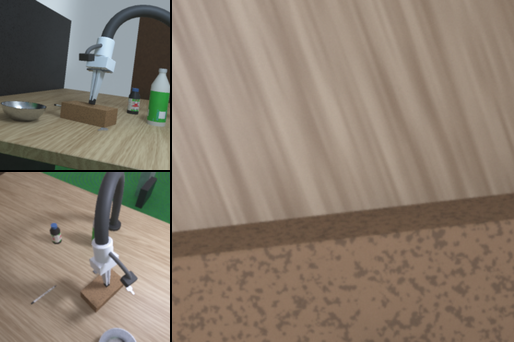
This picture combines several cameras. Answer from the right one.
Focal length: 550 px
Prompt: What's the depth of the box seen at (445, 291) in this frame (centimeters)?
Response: around 14.7 cm

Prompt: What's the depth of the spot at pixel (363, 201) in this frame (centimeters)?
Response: around 20.2 cm

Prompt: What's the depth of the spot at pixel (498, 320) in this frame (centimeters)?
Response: around 14.7 cm

